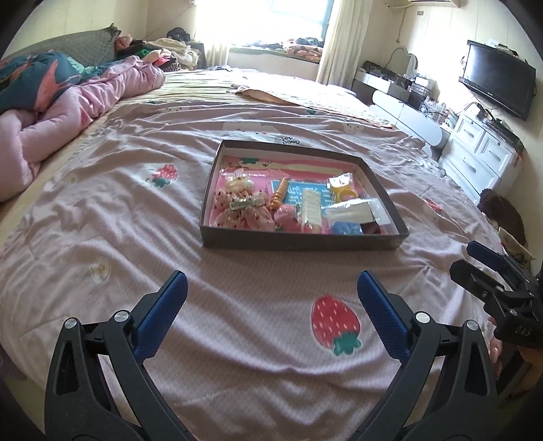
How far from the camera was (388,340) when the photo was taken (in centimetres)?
6.7

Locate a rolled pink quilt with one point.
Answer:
(78, 105)

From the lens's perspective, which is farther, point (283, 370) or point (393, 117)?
point (393, 117)

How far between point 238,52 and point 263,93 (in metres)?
2.090

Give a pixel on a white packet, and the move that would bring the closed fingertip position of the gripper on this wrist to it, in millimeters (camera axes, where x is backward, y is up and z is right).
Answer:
(350, 209), offset (-166, 45, 118)

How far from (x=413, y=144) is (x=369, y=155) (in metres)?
0.385

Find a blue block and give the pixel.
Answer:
(346,228)

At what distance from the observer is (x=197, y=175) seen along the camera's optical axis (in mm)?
333

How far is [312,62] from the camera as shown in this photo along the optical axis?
7.115 feet

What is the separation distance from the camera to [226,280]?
0.711ft

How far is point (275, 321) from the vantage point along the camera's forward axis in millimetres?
192

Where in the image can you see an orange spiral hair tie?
[279,195]

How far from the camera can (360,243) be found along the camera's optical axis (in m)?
0.262

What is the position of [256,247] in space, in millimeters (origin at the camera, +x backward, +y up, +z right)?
(-249, -37, -17)

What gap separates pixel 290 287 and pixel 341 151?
1.265ft

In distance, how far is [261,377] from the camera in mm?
144

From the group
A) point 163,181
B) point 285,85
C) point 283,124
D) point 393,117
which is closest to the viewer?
point 163,181

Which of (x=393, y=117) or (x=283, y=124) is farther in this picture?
(x=393, y=117)

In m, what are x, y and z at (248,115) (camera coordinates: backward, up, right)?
(-0.565, 0.296, -0.067)

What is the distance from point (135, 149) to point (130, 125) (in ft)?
0.680

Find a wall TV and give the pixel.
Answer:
(497, 85)

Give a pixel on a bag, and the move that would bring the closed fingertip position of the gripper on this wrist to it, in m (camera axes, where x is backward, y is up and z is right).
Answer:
[343,190], offset (-0.204, 0.078, 0.121)

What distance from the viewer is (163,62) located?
4.317 feet
